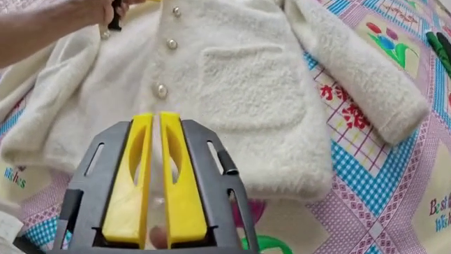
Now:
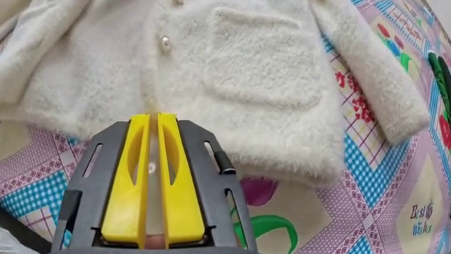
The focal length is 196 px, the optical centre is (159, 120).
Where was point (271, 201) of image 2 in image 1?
[260, 222]
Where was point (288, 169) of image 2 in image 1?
[268, 190]
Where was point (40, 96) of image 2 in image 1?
[58, 144]
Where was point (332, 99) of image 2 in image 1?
[317, 114]
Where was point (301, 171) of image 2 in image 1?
[281, 190]
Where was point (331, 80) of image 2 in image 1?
[315, 95]
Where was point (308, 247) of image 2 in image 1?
out of view
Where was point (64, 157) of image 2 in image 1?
hidden
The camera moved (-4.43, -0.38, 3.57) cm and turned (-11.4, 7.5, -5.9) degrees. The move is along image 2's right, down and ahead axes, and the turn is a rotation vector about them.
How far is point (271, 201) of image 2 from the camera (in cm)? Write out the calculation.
In image 1: (260, 222)
Lens distortion: too large to triangulate
Estimated depth ≈ 18.0 cm
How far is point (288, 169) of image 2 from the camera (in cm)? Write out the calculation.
In image 1: (268, 190)
Lens distortion: too large to triangulate
Estimated depth ≈ 16.4 cm
